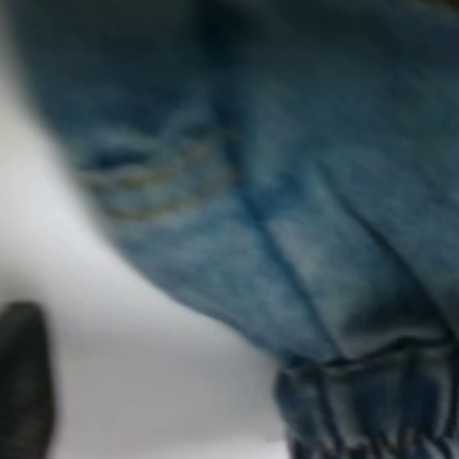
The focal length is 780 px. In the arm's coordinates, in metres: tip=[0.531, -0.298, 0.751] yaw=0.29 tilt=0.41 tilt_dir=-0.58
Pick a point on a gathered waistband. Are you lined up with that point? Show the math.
Gathered waistband: pixel (415, 408)
Spot straight below the gripper: (306, 345)
Error right in the picture ≈ 0.018 m
Error up in the picture ≈ -0.017 m
Picture right, in the arm's axes = (cos(yaw), sin(yaw)) = (cos(0.29), sin(0.29)) = (0.958, 0.286)
Picture up, in the arm's axes = (-sin(yaw), cos(yaw)) = (-0.286, 0.958)
Move = error right × picture right + error up × picture up = 0.018 × (0.958, 0.286) + (-0.017) × (-0.286, 0.958) = (0.022, -0.011) m
Goal = tip + move = (0.531, -0.298) + (0.022, -0.011) = (0.553, -0.309) m
Length of the move = √(0.022² + (-0.011)²) = 0.025 m
Lined up (within 0.02 m)? 0.025 ≥ 0.02, so no
